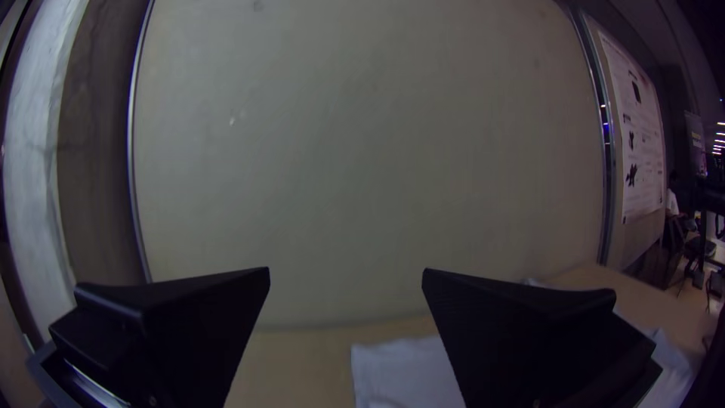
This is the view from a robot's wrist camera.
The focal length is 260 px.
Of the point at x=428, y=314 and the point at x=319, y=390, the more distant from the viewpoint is the point at x=428, y=314.
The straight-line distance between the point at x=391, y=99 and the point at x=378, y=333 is 49 cm.
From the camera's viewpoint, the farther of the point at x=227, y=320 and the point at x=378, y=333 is the point at x=378, y=333.
